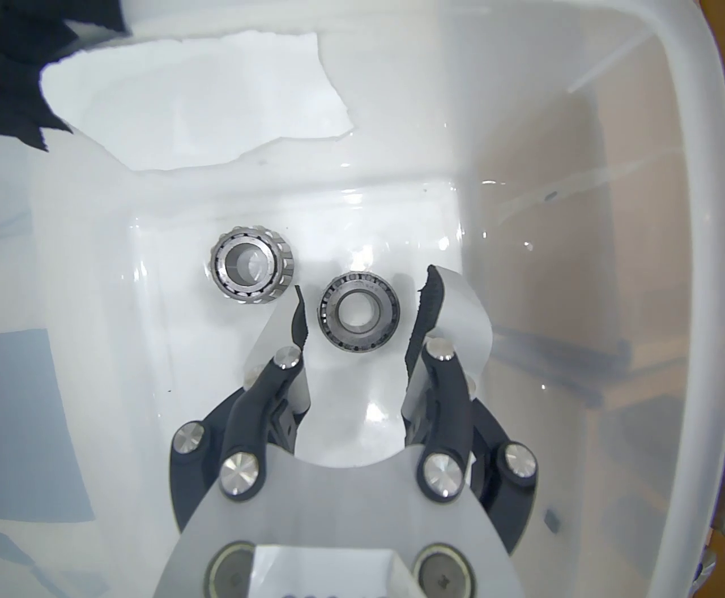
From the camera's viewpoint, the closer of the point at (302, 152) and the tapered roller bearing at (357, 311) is the point at (302, 152).
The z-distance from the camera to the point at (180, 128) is 0.07 meters.
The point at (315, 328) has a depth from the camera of 0.14 meters.
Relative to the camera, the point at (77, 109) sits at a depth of 0.06 meters.
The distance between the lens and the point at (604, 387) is 0.07 meters.
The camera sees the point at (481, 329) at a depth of 0.09 meters.
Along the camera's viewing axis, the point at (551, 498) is 0.10 meters out.
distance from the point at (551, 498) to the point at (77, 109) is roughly 0.20 meters
